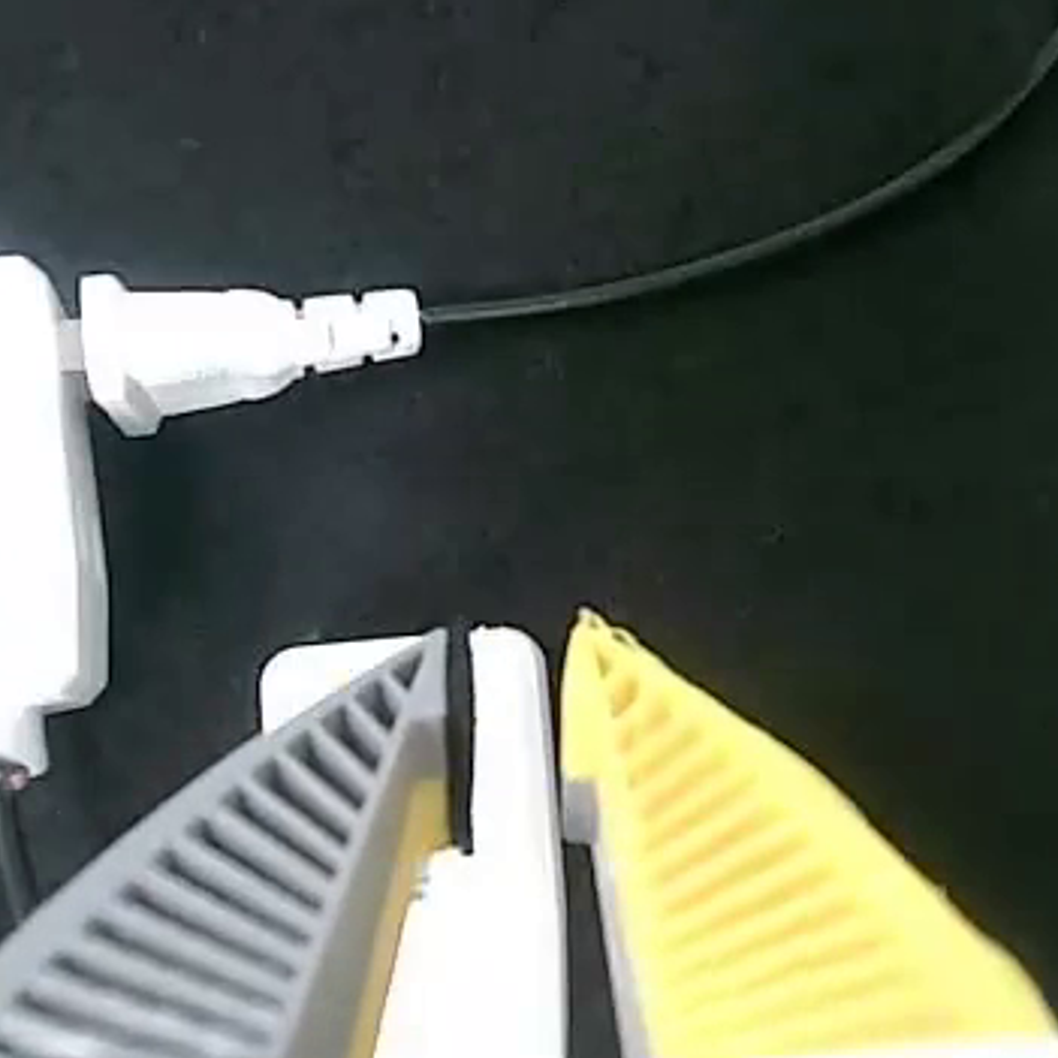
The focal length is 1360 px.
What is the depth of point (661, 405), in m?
0.175
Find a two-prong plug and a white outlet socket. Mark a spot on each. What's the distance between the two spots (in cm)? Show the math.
Two-prong plug: pixel (218, 333), depth ≈ 16.0 cm
White outlet socket: pixel (480, 960), depth ≈ 14.5 cm
Difference in the image plane ≈ 7.5 cm
Depth difference = 16.0 − 14.5 = 1.5 cm
Total distance = √(difference in the image plane² + depth difference²) = √(7.5² + 1.5²) = 7.6 cm
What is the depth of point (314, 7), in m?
0.192
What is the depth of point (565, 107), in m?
0.186
